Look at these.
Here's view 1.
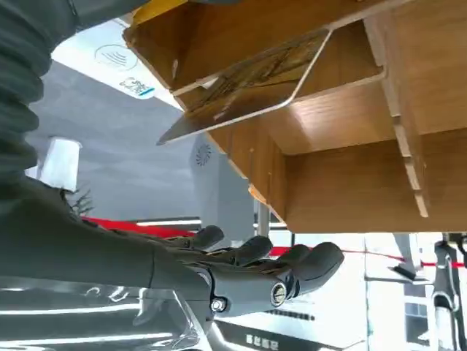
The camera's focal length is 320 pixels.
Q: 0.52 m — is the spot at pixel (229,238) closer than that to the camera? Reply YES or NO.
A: NO
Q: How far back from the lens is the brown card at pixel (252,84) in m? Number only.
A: 0.106
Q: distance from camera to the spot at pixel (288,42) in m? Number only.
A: 0.118
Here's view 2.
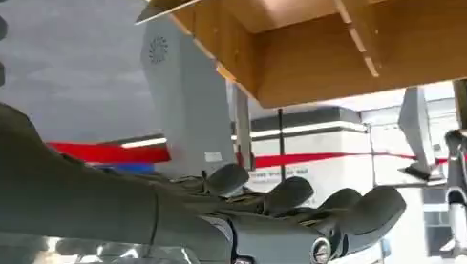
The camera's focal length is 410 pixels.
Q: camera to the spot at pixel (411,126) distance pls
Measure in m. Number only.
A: 3.458
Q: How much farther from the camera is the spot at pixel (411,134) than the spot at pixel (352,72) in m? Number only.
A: 3.178
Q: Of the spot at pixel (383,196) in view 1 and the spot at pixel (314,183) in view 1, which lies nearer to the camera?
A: spot at pixel (383,196) in view 1
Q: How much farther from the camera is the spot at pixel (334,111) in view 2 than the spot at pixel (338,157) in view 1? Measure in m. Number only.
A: 5.250
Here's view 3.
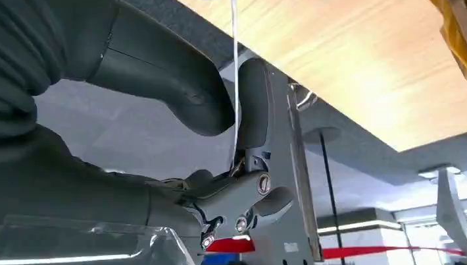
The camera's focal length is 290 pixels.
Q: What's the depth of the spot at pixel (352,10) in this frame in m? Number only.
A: 0.229
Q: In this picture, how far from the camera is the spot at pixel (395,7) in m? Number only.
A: 0.226
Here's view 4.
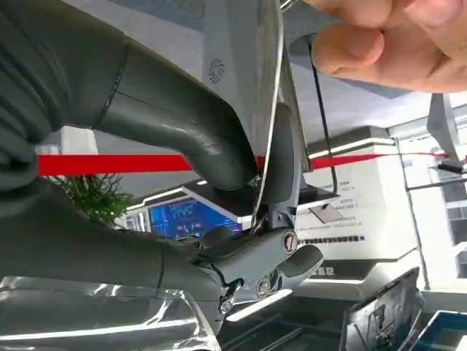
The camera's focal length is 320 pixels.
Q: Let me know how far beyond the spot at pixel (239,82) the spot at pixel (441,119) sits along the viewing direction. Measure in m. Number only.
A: 1.904
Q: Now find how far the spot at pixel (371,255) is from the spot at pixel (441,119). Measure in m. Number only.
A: 2.710
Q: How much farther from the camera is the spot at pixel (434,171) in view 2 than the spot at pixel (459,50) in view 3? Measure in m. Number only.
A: 3.441
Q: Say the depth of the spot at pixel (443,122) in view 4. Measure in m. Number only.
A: 2.943
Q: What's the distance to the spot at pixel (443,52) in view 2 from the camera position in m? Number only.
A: 0.239
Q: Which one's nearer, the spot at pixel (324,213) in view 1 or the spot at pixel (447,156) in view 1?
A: spot at pixel (447,156) in view 1
